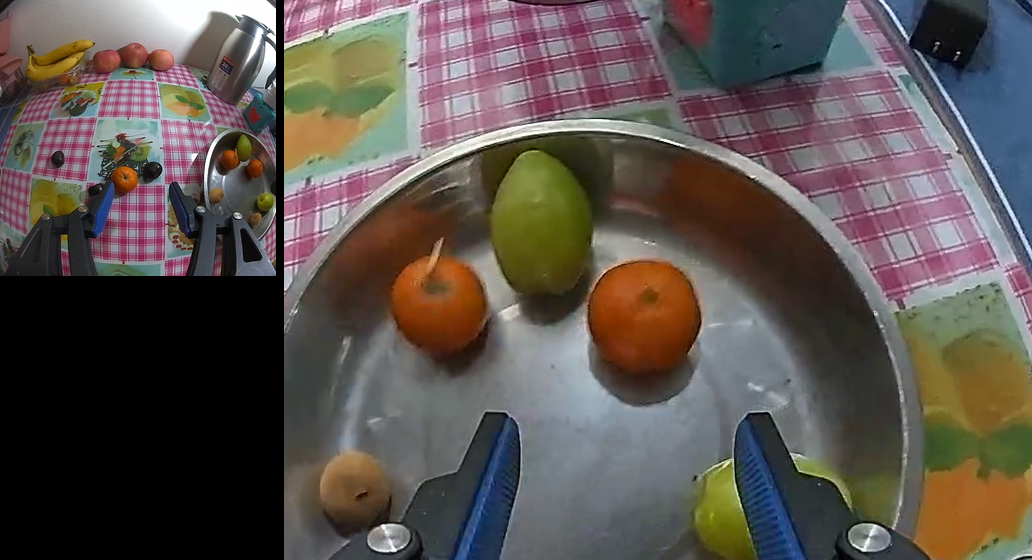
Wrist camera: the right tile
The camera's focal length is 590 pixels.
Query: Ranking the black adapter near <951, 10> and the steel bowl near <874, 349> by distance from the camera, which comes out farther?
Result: I'd go with the black adapter.
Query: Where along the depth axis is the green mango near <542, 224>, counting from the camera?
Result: It's 205mm away.
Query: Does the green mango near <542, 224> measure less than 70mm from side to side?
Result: yes
